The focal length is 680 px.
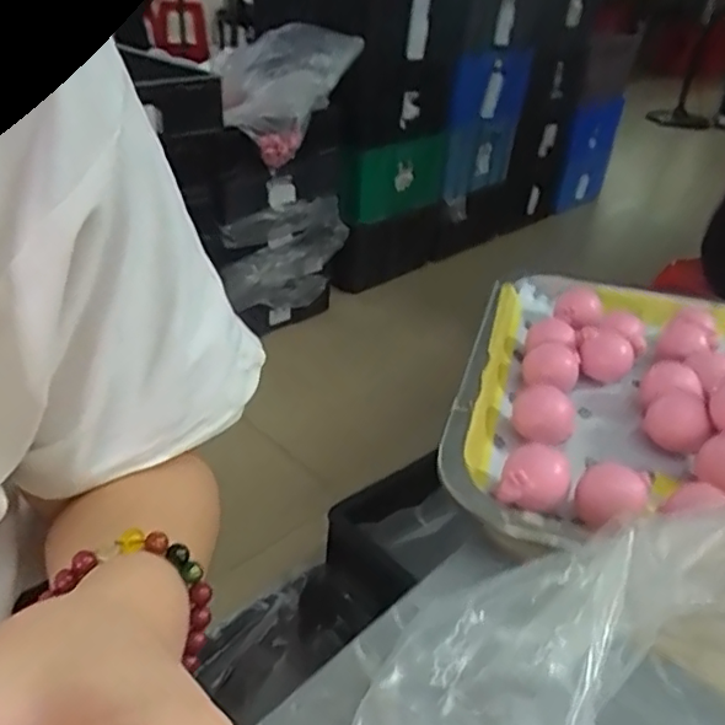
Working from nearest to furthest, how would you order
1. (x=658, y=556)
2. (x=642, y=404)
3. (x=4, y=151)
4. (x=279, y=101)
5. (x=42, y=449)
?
(x=4, y=151)
(x=658, y=556)
(x=42, y=449)
(x=642, y=404)
(x=279, y=101)

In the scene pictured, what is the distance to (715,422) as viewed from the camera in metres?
0.335

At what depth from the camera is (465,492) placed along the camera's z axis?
284 mm

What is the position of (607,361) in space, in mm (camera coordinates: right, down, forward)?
(135, 0, 376)

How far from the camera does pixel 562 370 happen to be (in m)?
0.367

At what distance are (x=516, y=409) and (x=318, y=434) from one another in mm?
1717

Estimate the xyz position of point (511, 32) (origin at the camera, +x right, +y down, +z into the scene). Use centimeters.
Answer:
(39.5, -87.4, 181.2)

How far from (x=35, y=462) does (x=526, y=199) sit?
2199 millimetres

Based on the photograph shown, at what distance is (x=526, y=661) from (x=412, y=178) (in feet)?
5.930

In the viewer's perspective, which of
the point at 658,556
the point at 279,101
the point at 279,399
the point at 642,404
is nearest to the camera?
the point at 658,556

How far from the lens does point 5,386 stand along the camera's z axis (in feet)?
0.766

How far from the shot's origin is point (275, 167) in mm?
1570

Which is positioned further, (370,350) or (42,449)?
(370,350)

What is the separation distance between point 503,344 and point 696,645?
0.643ft

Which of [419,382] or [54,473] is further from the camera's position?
[419,382]

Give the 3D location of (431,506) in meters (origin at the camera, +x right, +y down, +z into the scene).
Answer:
(0.115, 0.240, 1.136)

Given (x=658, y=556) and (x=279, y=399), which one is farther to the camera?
(x=279, y=399)

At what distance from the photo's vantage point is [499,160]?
2085mm

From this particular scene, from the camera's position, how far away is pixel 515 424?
348 millimetres

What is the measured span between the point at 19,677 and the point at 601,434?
0.957 feet

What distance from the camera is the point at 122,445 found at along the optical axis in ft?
0.961

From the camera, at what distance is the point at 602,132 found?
7.903 ft

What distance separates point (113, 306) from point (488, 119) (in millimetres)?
1888
